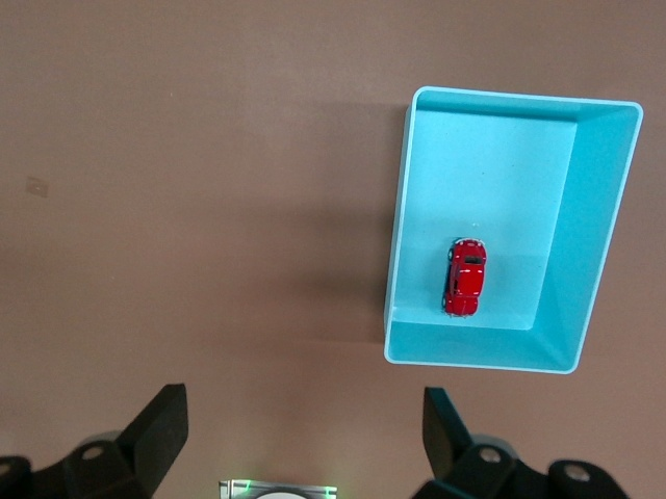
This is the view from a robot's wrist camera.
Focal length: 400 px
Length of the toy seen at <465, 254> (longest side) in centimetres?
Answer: Maybe 10.8 cm.
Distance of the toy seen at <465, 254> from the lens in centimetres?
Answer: The toy seen at <465, 254> sits about 52.5 cm away.
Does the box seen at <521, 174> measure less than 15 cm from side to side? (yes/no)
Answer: No.
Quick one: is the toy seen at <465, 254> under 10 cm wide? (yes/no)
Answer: Yes.
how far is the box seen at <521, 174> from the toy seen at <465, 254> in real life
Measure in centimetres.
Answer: 13.0 cm or so.
